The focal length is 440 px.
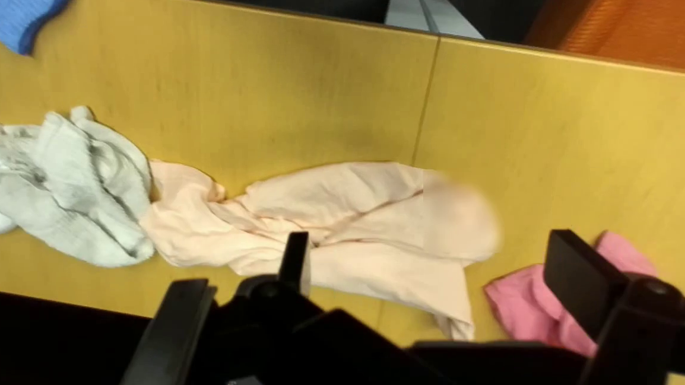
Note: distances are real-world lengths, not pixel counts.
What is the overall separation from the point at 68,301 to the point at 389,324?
1.581 ft

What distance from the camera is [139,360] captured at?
0.089 metres

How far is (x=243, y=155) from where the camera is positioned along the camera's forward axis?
513mm

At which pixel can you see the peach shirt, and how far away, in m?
[359,207], 0.501 m

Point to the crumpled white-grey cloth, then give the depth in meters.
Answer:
[70, 190], 0.498 meters

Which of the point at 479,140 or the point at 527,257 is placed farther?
the point at 527,257

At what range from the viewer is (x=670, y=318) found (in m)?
0.095

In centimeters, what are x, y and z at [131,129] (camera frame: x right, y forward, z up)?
(-24.4, 51.3, 7.4)

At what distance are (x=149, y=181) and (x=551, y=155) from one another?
1.519 ft

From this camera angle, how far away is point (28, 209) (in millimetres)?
499

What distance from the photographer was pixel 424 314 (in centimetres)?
59.2

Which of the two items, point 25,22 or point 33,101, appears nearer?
point 25,22

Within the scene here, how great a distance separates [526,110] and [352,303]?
0.332 meters

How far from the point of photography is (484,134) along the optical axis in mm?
460

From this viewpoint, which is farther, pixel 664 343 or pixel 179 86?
pixel 179 86

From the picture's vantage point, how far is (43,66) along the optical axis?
0.489m

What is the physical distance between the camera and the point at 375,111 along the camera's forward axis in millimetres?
466

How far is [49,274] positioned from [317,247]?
1.370ft

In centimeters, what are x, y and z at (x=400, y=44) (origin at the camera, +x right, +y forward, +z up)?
(5.7, 42.8, 14.5)
